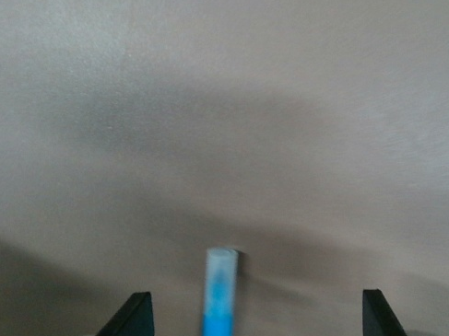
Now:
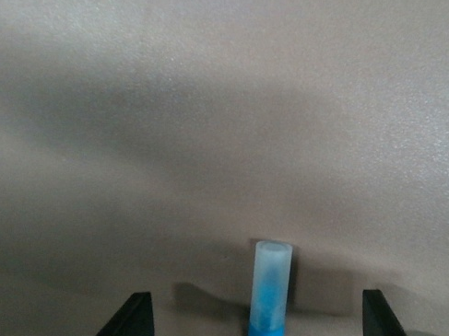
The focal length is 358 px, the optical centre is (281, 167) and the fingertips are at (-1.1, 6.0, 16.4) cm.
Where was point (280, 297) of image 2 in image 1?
[227, 292]
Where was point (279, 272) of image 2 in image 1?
[226, 272]
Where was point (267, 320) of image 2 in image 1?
[216, 311]
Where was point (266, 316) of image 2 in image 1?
[216, 308]
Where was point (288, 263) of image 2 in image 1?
[233, 265]
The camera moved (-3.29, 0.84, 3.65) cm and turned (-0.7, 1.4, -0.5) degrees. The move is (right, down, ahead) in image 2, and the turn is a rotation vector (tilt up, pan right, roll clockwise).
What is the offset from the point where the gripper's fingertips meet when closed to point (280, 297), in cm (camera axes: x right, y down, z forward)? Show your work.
In image 1: (227, 292)
Lens distortion: small
With the camera's turn undone = (227, 292) rotated by (0.7, -1.4, 0.5) degrees = (217, 287)
Shift in x = 217 - 280 = -63 px
Pixels from centre = 217 - 281 = -64 px
Depth = (focal length × move right - pixels from centre × move ahead) / shift = (358 × (-3.29) - (-64) × 3.65) / (-63) = (-1177.82 - (-233.6)) / (-63) = -944.22 / (-63) = 15.0 cm
Right of the camera = (x - centre x) × depth / focal length = (280 - 281) × 15.0 / 358 = 0.0 cm
Down from the camera = (y - centre y) × depth / focal length = (297 - 167) × 15.0 / 358 = 5.4 cm
Offset = (right, down, depth) - fingertips = (0.0, 5.4, 15.0) - (-1.1, 6.0, 16.4) = (1.1, -0.6, -1.4) cm
Between the fingers? yes
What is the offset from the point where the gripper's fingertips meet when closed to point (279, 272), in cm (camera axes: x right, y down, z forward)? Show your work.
In image 1: (226, 272)
Lens distortion: small
With the camera's turn undone = (226, 272) rotated by (0.7, -1.4, 0.5) degrees = (216, 267)
Shift in x = 216 - 279 = -63 px
Pixels from centre = 216 - 281 = -65 px
Depth = (focal length × move right - pixels from centre × move ahead) / shift = (358 × (-3.29) - (-65) × 3.65) / (-63) = (-1177.82 - (-237.25)) / (-63) = -940.57 / (-63) = 14.9 cm
Right of the camera = (x - centre x) × depth / focal length = (279 - 281) × 14.9 / 358 = -0.1 cm
Down from the camera = (y - centre y) × depth / focal length = (272 - 167) × 14.9 / 358 = 4.4 cm
Offset = (right, down, depth) - fingertips = (-0.1, 4.4, 14.9) - (-1.1, 6.0, 16.4) = (1.0, -1.6, -1.5) cm
Between the fingers? maybe
